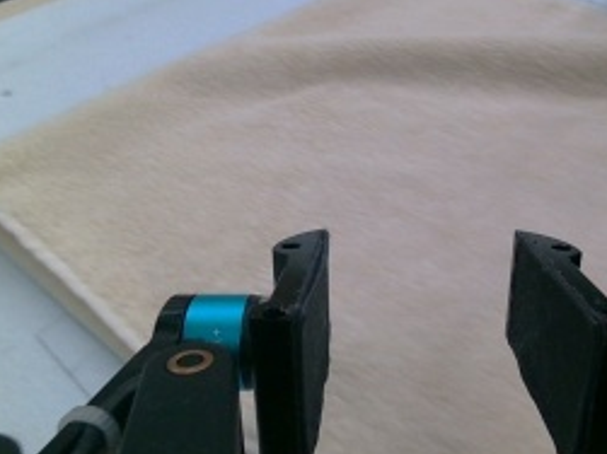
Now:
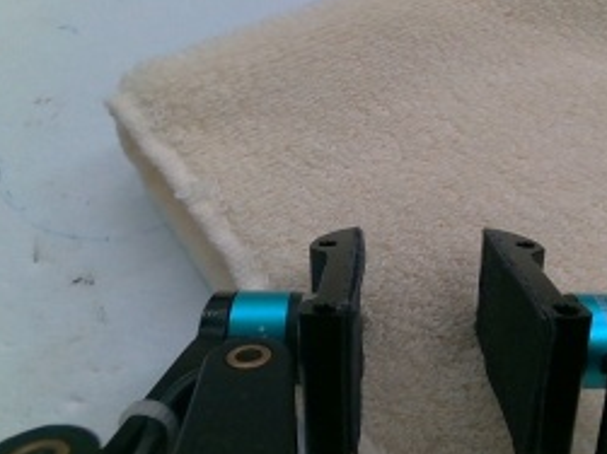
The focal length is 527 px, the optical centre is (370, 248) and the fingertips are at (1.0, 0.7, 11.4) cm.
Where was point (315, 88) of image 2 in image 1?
[68, 152]
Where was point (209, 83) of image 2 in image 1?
out of view
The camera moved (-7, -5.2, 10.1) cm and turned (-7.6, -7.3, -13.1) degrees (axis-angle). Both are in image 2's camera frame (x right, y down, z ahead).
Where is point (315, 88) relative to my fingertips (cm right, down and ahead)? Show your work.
In image 1: (68, 152)
Lens distortion: small
With the camera's turn undone = (68, 152) rotated by (7.6, 7.3, 13.1) degrees = (177, 28)
Shift in x = 177 - 315 = -138 px
Pixels from centre = 177 - 370 = -193 px
Depth = (focal length × move right - pixels from centre × move ahead) / shift = (527 × (-7) - (-193) × 10.1) / (-138) = (-3689 - (-1949.3)) / (-138) = -1739.7 / (-138) = 12.6 cm
Right of the camera = (x - centre x) × depth / focal length = (315 - 370) × 12.6 / 527 = -1.3 cm
Down from the camera = (y - centre y) × depth / focal length = (88 - 248) × 12.6 / 527 = -3.8 cm
Offset = (right, down, depth) - fingertips = (-1.3, -3.8, 12.6) - (1.0, 0.7, 11.4) = (-2.3, -4.5, 1.2) cm
Between the fingers? no
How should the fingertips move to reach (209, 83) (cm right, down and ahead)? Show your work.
In image 1: out of view, so can't triangulate
Depth ≈ 12.4 cm
Right of the camera = (x - centre x) × depth / focal length = (209 - 370) × 12.4 / 527 = -3.8 cm
Down from the camera = (y - centre y) × depth / focal length = (83 - 248) × 12.4 / 527 = -3.9 cm
Offset = (right, down, depth) - fingertips = (-3.8, -3.9, 12.4) - (1.0, 0.7, 11.4) = (-4.8, -4.6, 1.0) cm
Between the fingers? no
